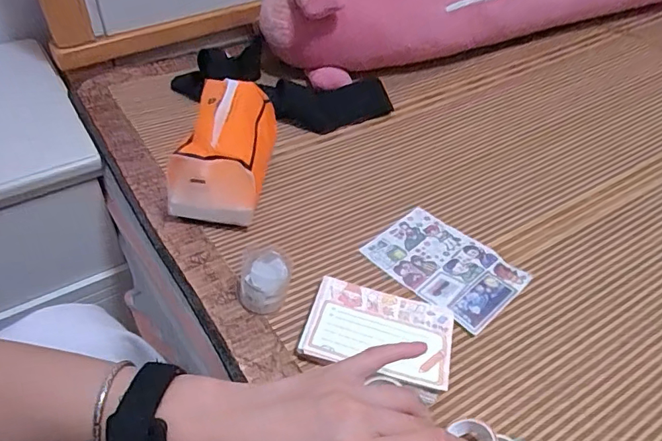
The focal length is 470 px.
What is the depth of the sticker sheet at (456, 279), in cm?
46.9
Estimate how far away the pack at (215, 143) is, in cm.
49.6
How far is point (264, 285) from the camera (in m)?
0.391
